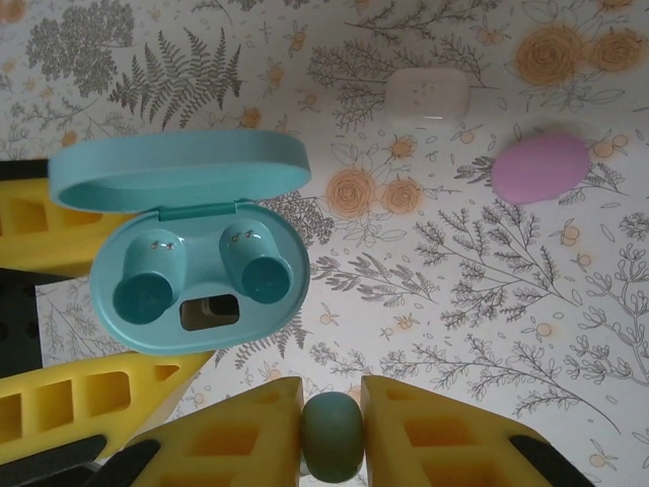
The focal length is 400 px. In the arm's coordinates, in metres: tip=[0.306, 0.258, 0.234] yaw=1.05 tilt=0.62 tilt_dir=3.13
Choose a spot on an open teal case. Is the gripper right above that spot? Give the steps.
Open teal case: pixel (198, 266)
Where the gripper would land: (332, 394)
Offset right in the image ≈ -0.039 m
Offset up in the image ≈ 0.030 m
Image right, in the arm's axes = (cos(yaw), sin(yaw)) = (cos(1.05), sin(1.05)) = (0.498, 0.867)
Image up, in the arm's axes = (-sin(yaw), cos(yaw)) = (-0.867, 0.498)
Move = offset right * image right + offset up * image up = -0.039 * (0.498, 0.867) + 0.030 * (-0.867, 0.498) = (-0.045, -0.019) m
Goal = tip + move = (0.306, 0.258) + (-0.045, -0.019) = (0.261, 0.239) m
Length of the move = sqrt((-0.045)^2 + (-0.019)^2) = 0.049 m
Lined up (within 0.02 m)? 0.049 >= 0.02, so no
